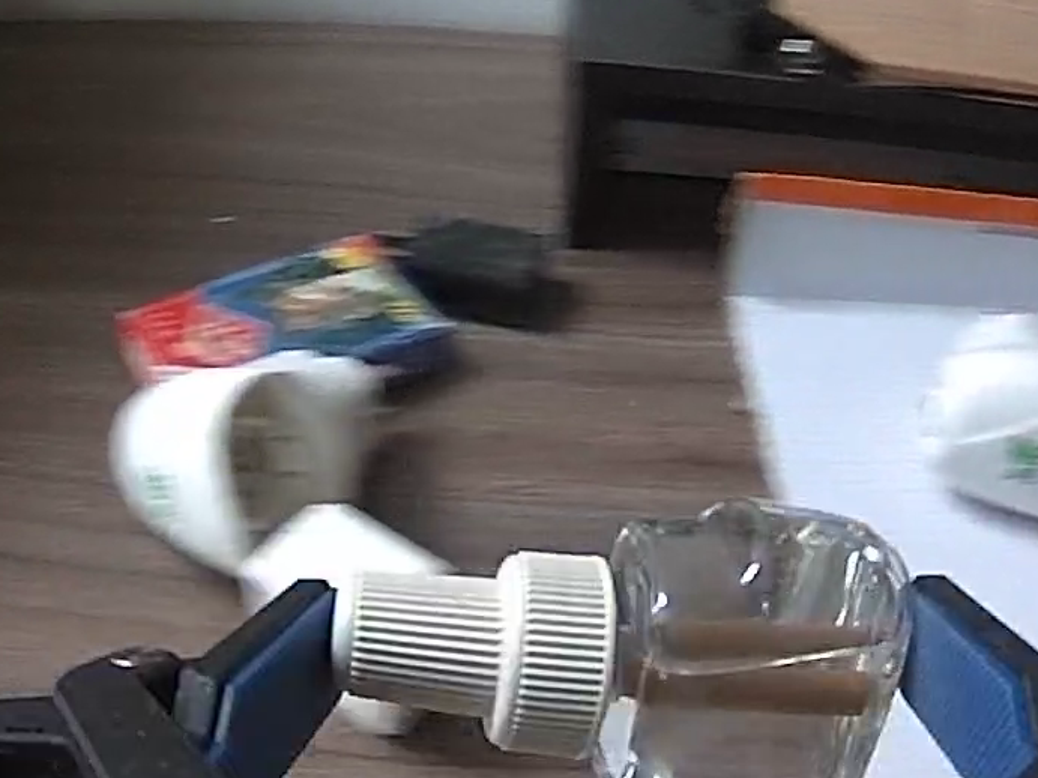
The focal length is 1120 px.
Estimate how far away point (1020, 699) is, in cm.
10.4
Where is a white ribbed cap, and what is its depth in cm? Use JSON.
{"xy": [515, 649], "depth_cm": 13.1}
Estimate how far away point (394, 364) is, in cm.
33.8
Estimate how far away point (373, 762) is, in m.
0.242
